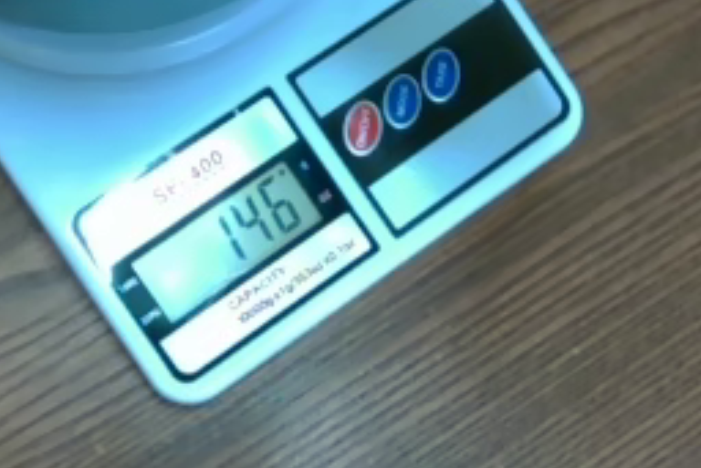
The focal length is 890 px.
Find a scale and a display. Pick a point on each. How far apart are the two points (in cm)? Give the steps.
Scale: at (250, 149), depth ≈ 24.9 cm
Display: at (214, 253), depth ≈ 24.6 cm
Offset across the image ≈ 3.1 cm
Depth offset = 24.9 − 24.6 = 0.3 cm
Distance = √(offset across the image² + depth offset²) = √(3.1² + 0.3²) = 3.1 cm
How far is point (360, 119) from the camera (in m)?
0.253
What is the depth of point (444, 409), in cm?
26.2
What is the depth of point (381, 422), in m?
0.260
